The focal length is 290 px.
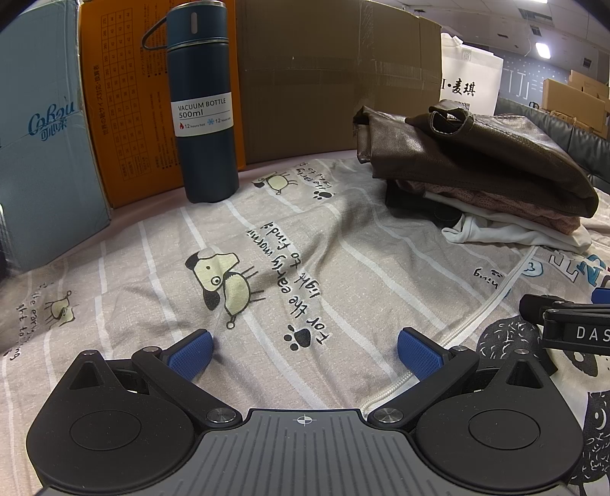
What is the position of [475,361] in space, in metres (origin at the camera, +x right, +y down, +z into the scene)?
(0.057, 0.033, 0.079)

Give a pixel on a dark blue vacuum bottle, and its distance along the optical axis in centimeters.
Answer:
[202, 103], 23.0 centimeters

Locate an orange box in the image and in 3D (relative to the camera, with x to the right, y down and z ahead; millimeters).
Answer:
[122,95], at (-213, -192, 234)

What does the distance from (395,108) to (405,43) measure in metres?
0.132

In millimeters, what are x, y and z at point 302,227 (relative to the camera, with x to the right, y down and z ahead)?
(-3, -24, 200)

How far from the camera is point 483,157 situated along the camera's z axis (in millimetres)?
189

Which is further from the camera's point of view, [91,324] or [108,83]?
[108,83]

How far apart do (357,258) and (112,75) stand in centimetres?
33.1

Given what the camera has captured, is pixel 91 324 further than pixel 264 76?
No

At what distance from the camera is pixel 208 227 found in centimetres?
24.3

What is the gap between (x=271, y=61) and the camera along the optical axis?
0.312m

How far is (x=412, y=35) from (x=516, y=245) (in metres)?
0.421

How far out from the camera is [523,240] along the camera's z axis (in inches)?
8.40

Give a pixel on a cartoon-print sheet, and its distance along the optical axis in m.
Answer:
(297, 274), 0.182 m

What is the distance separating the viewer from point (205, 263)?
0.171 metres

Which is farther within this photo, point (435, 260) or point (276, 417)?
point (435, 260)

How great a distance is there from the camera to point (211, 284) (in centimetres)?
16.2

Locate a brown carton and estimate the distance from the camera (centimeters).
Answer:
(328, 76), 36.0 centimeters

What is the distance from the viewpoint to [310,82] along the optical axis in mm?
355

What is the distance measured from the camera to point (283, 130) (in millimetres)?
380

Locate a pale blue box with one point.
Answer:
[41, 145]

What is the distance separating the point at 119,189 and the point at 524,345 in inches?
16.76
